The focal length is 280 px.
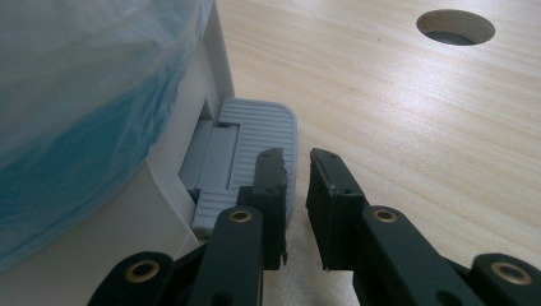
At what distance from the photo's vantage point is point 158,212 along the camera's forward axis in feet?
0.293

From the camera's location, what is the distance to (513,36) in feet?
0.724

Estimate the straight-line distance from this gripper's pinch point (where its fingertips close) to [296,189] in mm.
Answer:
44

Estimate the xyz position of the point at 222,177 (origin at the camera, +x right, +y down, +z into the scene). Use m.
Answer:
(-0.025, 0.013, 0.145)

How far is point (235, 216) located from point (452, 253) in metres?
0.113

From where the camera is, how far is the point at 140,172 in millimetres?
79

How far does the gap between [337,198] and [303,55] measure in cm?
17.8

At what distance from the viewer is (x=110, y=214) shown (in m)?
0.073

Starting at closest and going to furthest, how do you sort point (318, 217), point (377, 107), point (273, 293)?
point (318, 217) → point (273, 293) → point (377, 107)

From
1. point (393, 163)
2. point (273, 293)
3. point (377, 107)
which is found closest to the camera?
point (273, 293)

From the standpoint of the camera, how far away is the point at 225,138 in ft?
0.546

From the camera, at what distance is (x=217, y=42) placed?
0.490 feet

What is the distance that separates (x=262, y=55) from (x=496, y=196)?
18.7cm

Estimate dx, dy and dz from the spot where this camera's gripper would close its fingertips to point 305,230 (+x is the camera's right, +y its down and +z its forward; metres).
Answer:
(0.008, 0.030, 0.017)

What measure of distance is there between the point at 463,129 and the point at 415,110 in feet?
0.099

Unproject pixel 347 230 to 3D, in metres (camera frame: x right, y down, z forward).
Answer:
(0.022, 0.022, 0.080)

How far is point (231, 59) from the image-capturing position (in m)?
0.234

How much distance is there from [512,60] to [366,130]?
133 mm

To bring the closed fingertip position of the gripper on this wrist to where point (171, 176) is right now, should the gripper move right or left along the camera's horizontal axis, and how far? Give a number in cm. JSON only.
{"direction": "left", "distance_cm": 4.7}

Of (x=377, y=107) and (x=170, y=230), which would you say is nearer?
(x=170, y=230)

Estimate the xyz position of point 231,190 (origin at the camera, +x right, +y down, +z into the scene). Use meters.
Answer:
(-0.019, 0.019, 0.137)

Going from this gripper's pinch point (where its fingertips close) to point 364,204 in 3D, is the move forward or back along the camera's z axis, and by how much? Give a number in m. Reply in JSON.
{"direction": "back", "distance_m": 0.034}

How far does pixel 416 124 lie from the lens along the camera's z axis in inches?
6.96

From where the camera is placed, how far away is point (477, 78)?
197mm

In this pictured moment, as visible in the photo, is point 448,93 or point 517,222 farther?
point 448,93

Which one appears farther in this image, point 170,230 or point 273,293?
point 273,293

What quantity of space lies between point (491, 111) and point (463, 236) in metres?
0.095
